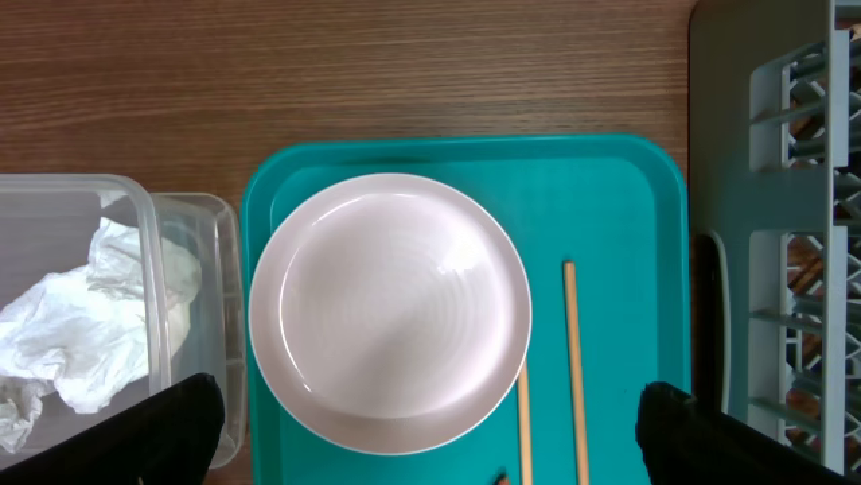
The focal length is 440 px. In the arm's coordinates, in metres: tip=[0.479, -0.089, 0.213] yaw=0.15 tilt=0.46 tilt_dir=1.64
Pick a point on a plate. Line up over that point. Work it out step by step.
Plate: at (390, 309)
Spot straight below the gripper: (418, 291)
Gap right in the image ≈ -0.019 m
Gap up in the image ≈ -0.012 m
Image right, in the arm's axes = (cos(yaw), sin(yaw)) = (cos(0.15), sin(0.15)) = (0.989, 0.149)
Image up, in the arm's axes = (-sin(yaw), cos(yaw)) = (-0.149, 0.989)
Move = gap right × image right + gap up × image up = -0.019 × (0.989, 0.149) + (-0.012) × (-0.149, 0.989) = (-0.017, -0.015) m
Target = tip + move = (0.479, -0.089) + (-0.017, -0.015) = (0.462, -0.104) m
Length of the move = √((-0.017)² + (-0.015)²) = 0.023 m
Lined up to begin with (within 0.02 m)? 0.023 ≥ 0.02, so no
